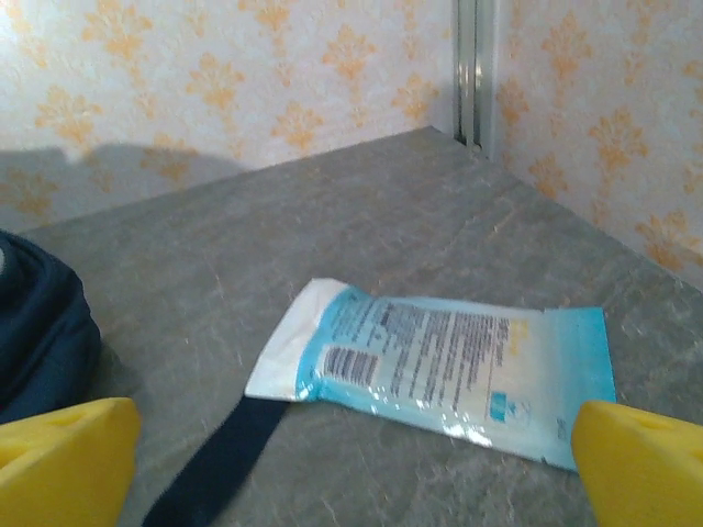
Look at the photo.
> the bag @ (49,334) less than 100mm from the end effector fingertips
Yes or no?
No.
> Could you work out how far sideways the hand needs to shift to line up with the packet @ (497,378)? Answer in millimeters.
Right 69mm.
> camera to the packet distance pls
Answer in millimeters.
~211mm.
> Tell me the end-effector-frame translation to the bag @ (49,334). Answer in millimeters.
Left 158mm, down 57mm, forward 111mm.
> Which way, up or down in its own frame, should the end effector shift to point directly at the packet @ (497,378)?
Down.
